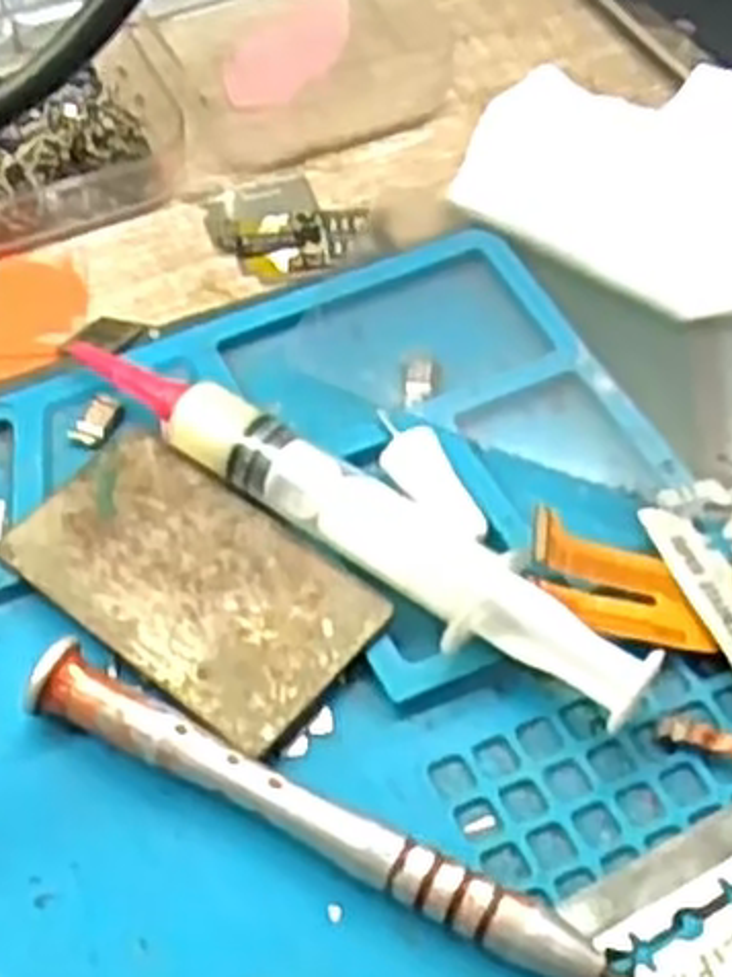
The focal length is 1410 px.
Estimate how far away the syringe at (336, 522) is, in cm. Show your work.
Endpoints: (69, 342), (634, 705)
Real size: about 11.5 cm
Size in pixels = sqrt((634 - 69)^2 + (705 - 342)^2) = 672 px
Depth = focal length * real size / size in pixels = 1410 * 11.5 / 672 = 24.1 cm
